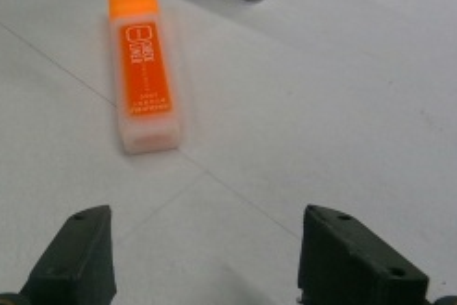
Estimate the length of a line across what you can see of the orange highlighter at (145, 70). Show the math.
Real size ≈ 2.3 cm
Edges: (115, 73), (165, 69)
Size in pixels = sqrt((165 - 115)^2 + (73 - 69)^2) = 50 px
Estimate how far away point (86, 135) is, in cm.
18.1
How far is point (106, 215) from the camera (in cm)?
9.6
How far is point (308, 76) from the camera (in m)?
0.191
